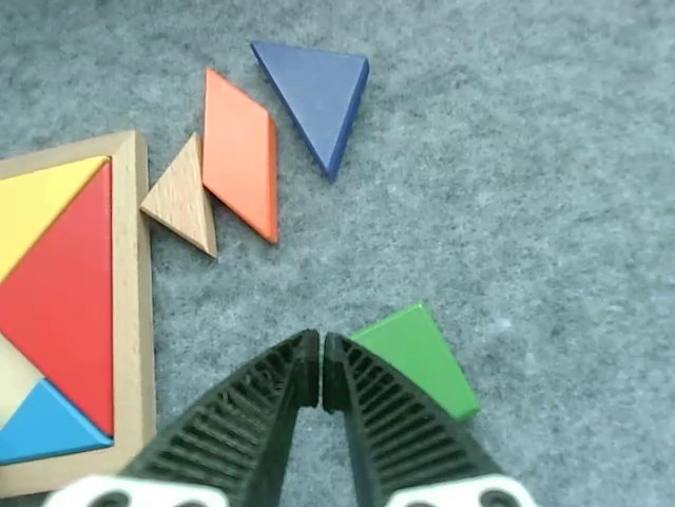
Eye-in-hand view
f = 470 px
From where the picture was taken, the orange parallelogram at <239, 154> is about 17 cm away.
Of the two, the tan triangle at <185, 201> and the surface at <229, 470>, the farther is the tan triangle at <185, 201>.
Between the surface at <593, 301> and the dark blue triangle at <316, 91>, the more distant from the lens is the dark blue triangle at <316, 91>.
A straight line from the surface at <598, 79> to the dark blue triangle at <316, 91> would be 10 cm long.
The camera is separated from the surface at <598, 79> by 17 cm.
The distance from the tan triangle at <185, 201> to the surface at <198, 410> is 9 cm.
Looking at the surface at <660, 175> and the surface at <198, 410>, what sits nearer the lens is the surface at <198, 410>.
